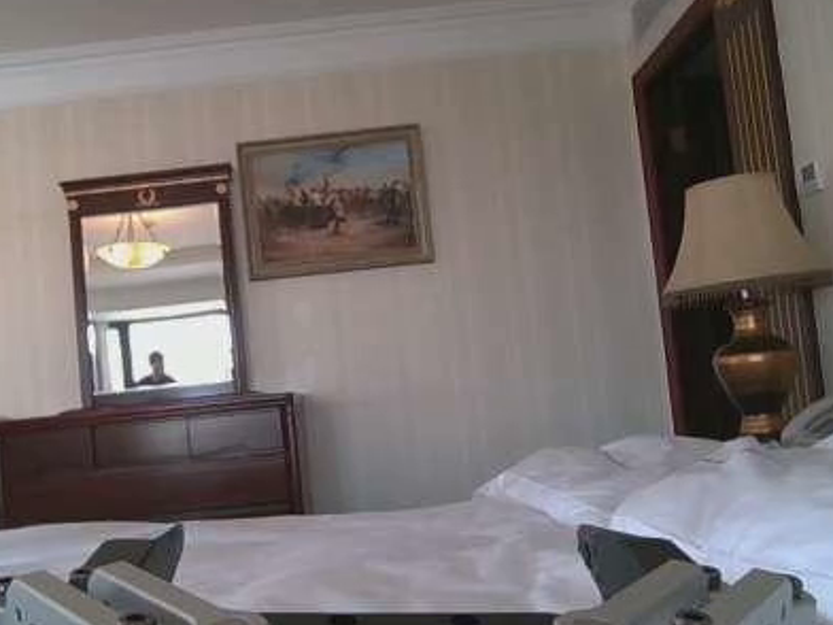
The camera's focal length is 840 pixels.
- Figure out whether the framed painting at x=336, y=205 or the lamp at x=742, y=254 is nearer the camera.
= lamp
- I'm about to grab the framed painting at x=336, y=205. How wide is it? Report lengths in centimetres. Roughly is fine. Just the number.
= 78
